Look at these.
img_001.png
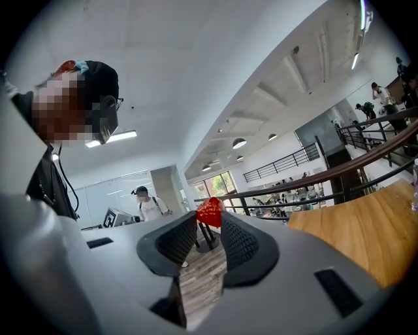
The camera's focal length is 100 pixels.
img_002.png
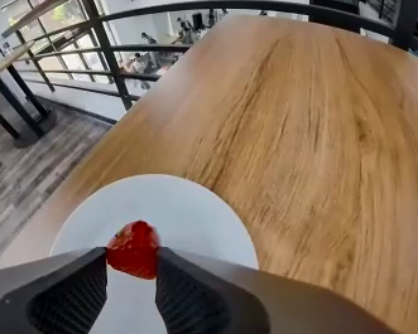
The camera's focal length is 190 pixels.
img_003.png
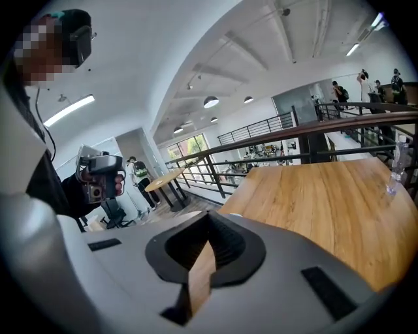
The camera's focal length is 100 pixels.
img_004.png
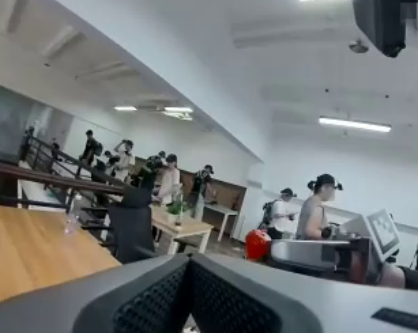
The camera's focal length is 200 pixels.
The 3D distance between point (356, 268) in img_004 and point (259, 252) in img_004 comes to 13 centimeters.
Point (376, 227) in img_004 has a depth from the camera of 24 centimeters.
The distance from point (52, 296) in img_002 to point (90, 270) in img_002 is 2 centimeters.
